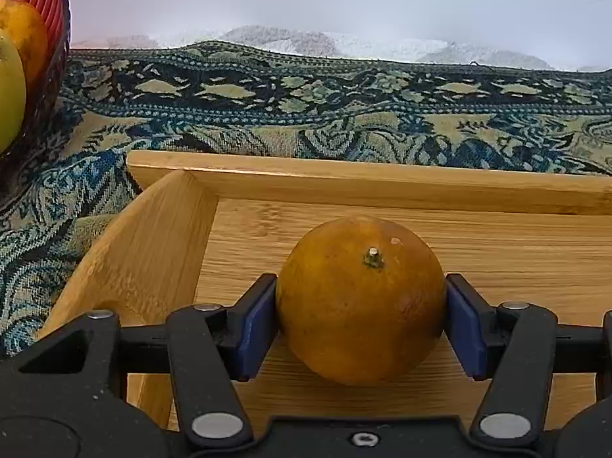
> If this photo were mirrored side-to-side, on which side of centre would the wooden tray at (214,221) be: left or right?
right
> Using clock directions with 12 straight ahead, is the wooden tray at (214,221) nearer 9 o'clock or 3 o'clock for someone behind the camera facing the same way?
9 o'clock
